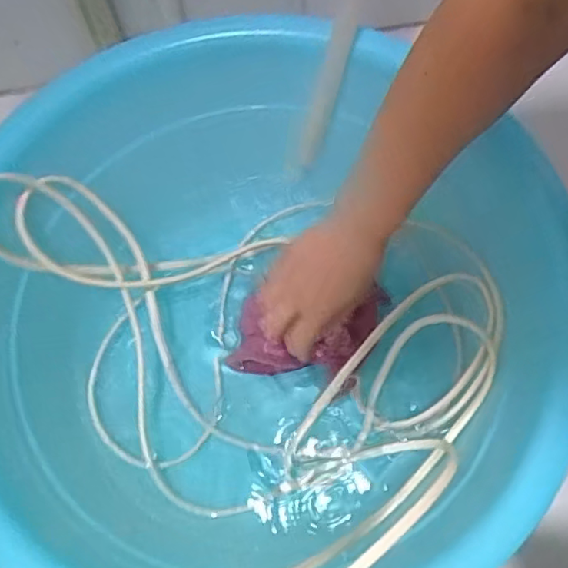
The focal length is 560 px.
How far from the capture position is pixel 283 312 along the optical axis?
50.7 cm

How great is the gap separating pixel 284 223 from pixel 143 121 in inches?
6.55

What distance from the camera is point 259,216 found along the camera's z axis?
60.6 centimetres

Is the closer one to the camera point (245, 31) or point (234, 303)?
point (245, 31)

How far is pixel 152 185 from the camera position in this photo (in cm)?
54.7

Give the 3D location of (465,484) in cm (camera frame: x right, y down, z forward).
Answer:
(12.8, 14.2, 38.3)

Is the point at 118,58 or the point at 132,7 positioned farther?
the point at 132,7

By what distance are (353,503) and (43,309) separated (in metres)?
0.301

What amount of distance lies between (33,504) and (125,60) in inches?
12.87

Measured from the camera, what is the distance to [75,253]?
1.709ft

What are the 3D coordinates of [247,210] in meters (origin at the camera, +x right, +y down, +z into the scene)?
(-0.036, -0.076, 0.599)

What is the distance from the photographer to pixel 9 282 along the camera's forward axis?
1.457 feet

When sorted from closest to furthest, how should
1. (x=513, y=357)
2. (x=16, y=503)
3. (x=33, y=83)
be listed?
(x=16, y=503) < (x=513, y=357) < (x=33, y=83)

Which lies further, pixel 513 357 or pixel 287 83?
pixel 287 83

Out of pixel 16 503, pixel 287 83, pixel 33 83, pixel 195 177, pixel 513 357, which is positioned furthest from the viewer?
pixel 33 83

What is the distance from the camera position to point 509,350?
419 millimetres

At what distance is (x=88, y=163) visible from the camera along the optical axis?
0.493 metres

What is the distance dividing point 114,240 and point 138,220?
59 mm

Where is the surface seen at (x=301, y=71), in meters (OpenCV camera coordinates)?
(0.016, -0.179, 0.491)

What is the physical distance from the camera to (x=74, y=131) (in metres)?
0.468

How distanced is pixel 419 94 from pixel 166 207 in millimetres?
290

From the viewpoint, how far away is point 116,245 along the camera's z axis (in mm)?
505

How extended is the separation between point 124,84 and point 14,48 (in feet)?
0.852
